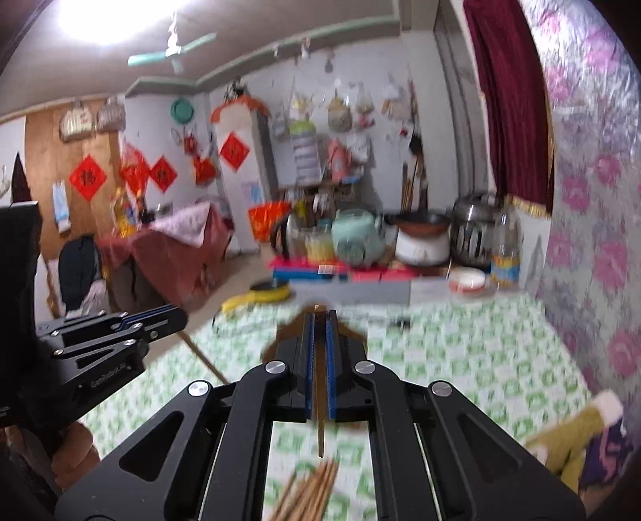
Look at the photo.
* **Euclidean distance the green-patterned tabletop at x=461, y=361 to the spot at x=113, y=269:** 199 centimeters.
* **Euclidean distance the spot at x=118, y=217 to the spot at x=146, y=99:** 169 centimeters.
* **Euclidean distance the spot at x=154, y=248 to the spot at x=350, y=264:** 129 centimeters.
* **Euclidean distance the spot at x=481, y=311 to the spot at x=374, y=134:** 214 centimeters.
* **further back: the green-patterned tabletop at x=461, y=361 or the spot at x=146, y=99:** The spot at x=146, y=99.
* **the spot at x=154, y=248 camera depth:** 138 centimeters.
